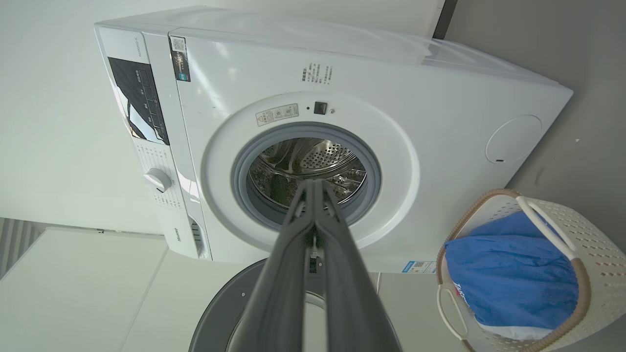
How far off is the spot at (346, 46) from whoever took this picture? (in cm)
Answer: Around 42 cm.
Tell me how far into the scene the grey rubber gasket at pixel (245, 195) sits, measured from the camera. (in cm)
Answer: Roughly 58 cm.
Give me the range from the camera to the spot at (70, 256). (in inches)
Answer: Depth: 52 in.
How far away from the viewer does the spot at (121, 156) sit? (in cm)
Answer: 116 cm from the camera.
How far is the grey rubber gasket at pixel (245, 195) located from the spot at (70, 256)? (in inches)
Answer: Looks like 59 in.
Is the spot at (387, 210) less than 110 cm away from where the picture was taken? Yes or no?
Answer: Yes
